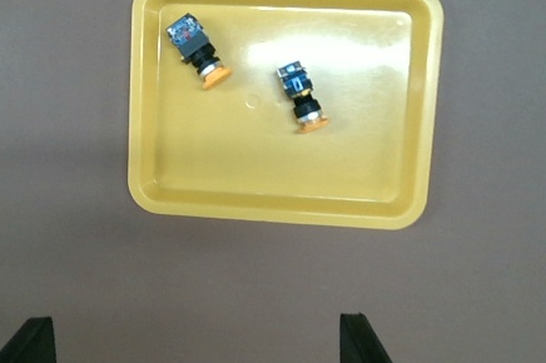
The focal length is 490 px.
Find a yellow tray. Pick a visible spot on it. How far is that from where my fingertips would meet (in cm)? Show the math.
Where the fingertips would meet: at (197, 323), depth ≈ 16.4 cm
Yellow tray: at (219, 152), depth ≈ 56.8 cm
Ahead = object depth − fingertip depth = 56.8 − 16.4 = 40.4 cm
Right of the fingertips ≈ -0.1 cm
Down from the fingertips ≈ -5.4 cm
Distance = √(ahead² + right² + down²) = √(40.4² + (-0.1)² + (-5.4)²) = 40.8 cm
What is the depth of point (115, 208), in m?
0.587
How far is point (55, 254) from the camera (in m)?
0.601
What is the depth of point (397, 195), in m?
0.550
